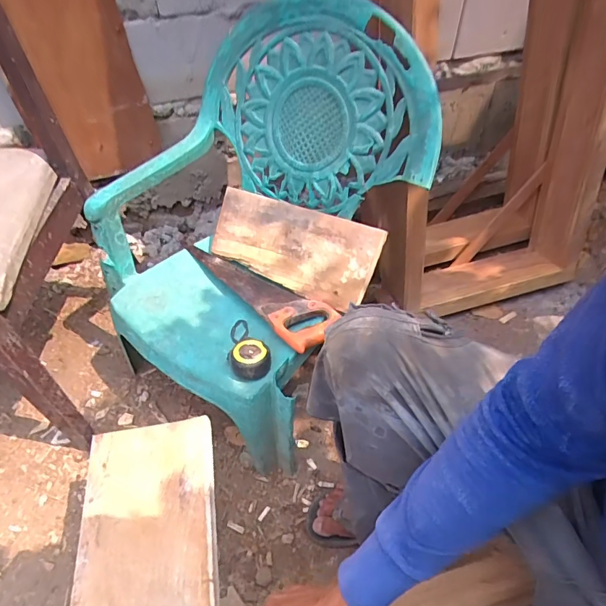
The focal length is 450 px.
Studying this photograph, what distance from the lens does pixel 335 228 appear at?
33.78 inches

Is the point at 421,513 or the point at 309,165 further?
the point at 309,165

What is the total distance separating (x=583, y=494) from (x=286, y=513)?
58.6cm

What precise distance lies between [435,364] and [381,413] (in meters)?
0.085

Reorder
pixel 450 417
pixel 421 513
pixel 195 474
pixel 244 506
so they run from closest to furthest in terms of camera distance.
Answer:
pixel 421 513
pixel 450 417
pixel 195 474
pixel 244 506

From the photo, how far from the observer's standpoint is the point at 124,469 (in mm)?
638

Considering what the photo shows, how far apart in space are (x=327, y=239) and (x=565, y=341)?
1.910ft

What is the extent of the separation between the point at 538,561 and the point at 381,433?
19.0 cm

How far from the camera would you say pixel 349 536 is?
802mm

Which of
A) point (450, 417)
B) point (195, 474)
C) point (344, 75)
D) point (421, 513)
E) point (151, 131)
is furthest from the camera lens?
point (151, 131)

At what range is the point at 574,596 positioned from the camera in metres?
0.400

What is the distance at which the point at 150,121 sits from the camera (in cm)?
110.9

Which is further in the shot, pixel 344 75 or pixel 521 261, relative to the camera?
pixel 521 261

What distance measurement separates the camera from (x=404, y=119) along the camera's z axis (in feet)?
2.386

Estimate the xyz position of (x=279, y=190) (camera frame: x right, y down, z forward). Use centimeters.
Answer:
(-4.8, -23.2, 91.9)

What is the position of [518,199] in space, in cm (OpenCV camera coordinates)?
(52.7, -25.2, 108.9)

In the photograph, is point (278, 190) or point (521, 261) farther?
point (521, 261)

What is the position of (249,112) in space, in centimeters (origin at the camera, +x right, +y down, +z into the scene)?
(-10.4, -37.5, 87.4)

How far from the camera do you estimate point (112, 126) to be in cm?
110.0

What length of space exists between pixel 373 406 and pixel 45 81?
3.345 feet

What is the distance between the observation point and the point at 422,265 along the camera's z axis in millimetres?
1201

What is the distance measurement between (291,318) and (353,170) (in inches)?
11.87

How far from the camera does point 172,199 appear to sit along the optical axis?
1.289 metres
